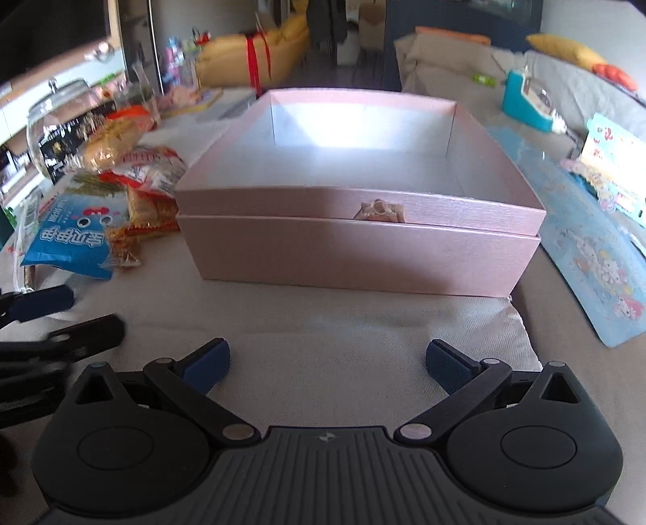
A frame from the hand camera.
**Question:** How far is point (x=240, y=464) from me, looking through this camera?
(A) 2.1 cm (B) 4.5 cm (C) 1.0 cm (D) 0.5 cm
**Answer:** B

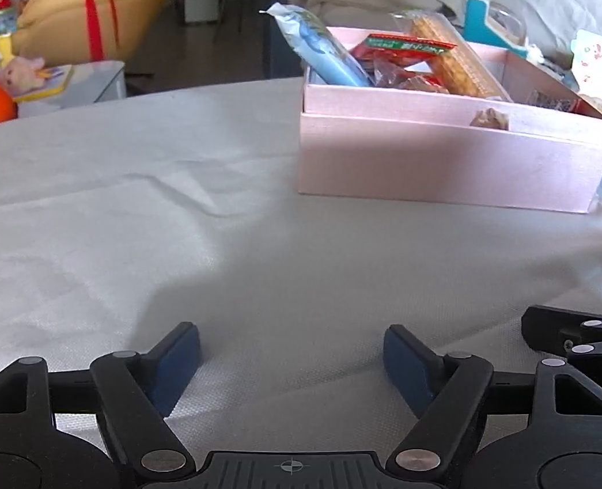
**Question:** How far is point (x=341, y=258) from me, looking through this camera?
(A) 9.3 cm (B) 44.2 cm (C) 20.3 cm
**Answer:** C

